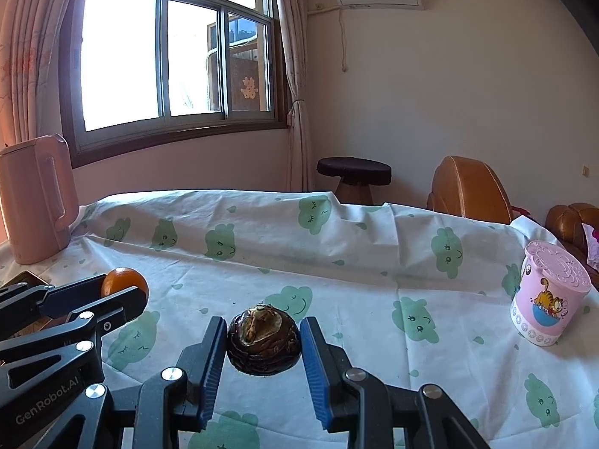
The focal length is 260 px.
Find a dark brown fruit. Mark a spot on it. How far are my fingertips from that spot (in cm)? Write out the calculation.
Where the fingertips would meet: pixel (263, 328), depth ~ 12.9 cm
Dark brown fruit: pixel (263, 342), depth ~ 11.3 cm
Ahead = object depth - fingertip depth = 11.3 - 12.9 = -1.6 cm
Right of the fingertips ~ 0.0 cm
Down from the fingertips ~ 0.2 cm
Distance = sqrt(ahead**2 + right**2 + down**2) = sqrt((-1.6)**2 + 0.0**2 + 0.2**2) = 1.6 cm
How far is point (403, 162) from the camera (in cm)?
194.7
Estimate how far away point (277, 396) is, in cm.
16.2
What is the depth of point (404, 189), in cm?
204.4
